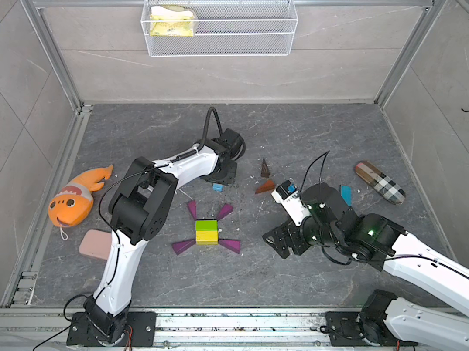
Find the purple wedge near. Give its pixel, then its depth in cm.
(179, 247), 85.8 cm
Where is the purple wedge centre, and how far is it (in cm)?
(235, 245), 86.5 cm
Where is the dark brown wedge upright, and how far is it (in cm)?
(265, 172), 100.4 cm
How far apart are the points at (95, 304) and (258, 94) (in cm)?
88.2
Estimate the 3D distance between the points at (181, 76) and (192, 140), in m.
0.247
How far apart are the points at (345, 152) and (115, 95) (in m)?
0.877
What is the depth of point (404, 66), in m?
1.106
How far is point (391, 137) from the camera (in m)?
1.160
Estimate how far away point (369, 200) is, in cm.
97.0
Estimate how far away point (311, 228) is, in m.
0.652
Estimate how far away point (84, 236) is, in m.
0.875
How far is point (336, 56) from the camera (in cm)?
111.3
